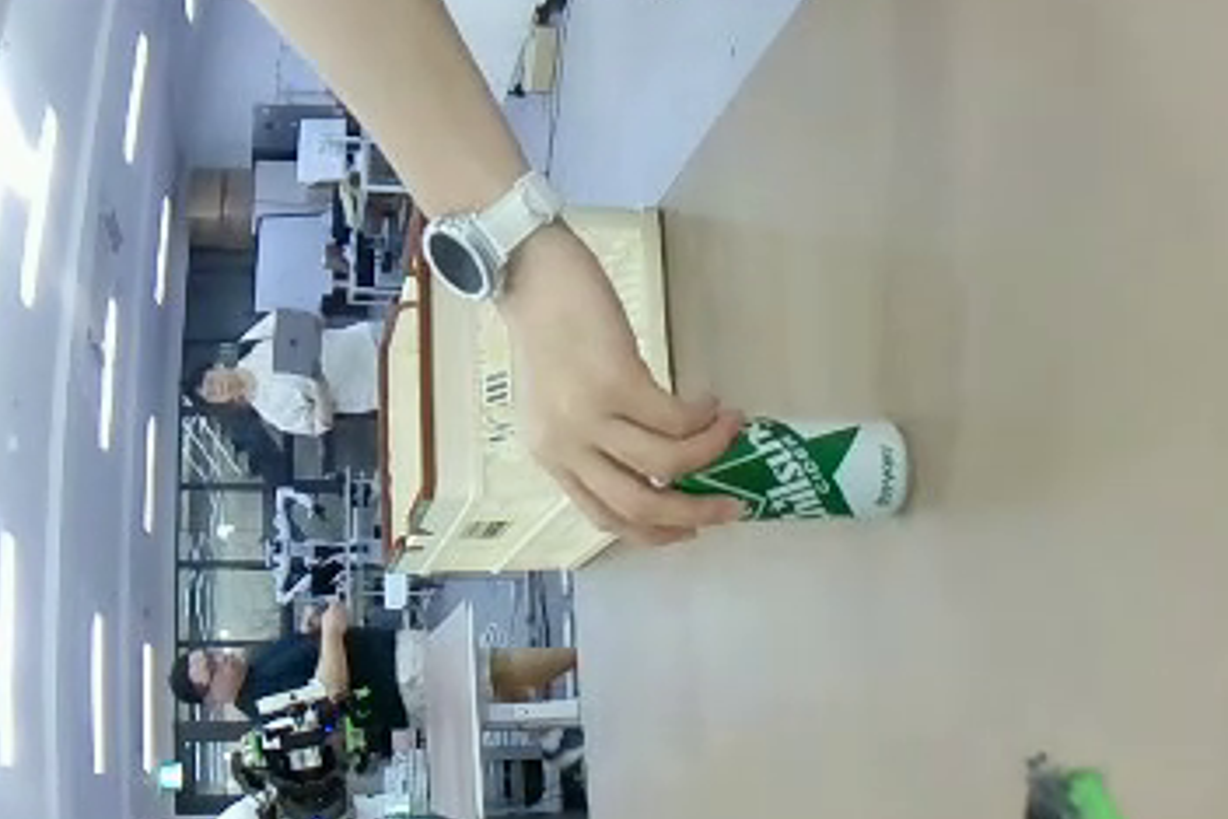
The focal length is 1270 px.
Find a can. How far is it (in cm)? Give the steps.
Position in the image: (799, 470)
Edge pixels: (708, 469), (907, 469)
Size in pixels = 907 - 708 = 199 px
Physical size ≈ 10.7 cm
Depth = focal length * physical size / size in pixels = 1270 * 10.7 / 199 = 68.3 cm
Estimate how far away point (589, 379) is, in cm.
62.5
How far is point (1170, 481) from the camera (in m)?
0.461
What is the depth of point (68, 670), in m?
4.927
